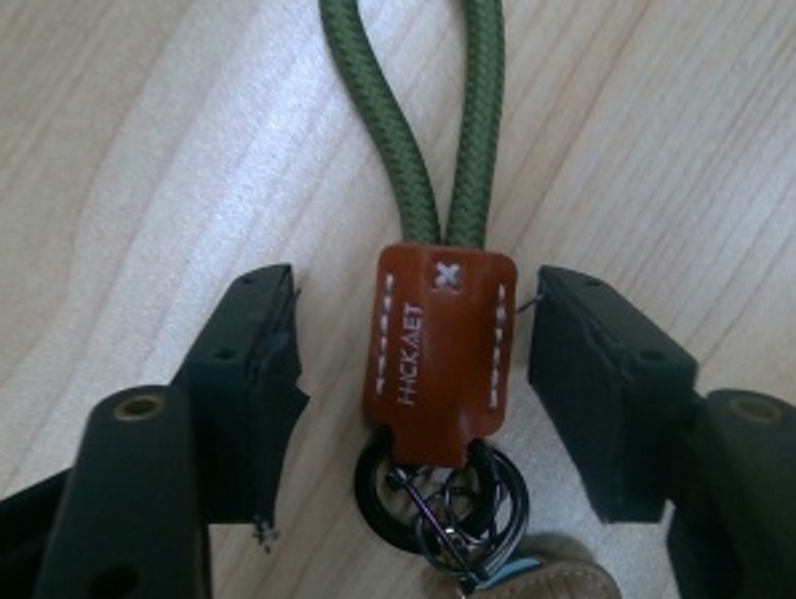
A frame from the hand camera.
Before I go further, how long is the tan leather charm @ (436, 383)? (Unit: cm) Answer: 3.9cm
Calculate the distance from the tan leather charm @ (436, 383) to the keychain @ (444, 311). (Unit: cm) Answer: 1.3cm
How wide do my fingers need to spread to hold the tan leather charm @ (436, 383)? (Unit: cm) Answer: 2.5cm
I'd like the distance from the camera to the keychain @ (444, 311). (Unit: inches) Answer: 4.0in
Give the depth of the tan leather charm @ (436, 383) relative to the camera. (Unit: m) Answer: 0.104m
